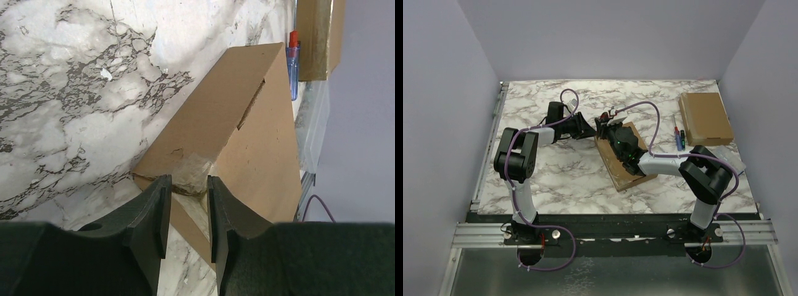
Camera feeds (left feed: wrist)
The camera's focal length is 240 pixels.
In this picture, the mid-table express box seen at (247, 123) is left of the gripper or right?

right

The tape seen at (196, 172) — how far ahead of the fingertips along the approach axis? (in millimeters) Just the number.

8

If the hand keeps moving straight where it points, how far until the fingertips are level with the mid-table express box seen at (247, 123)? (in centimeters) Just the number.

5.3

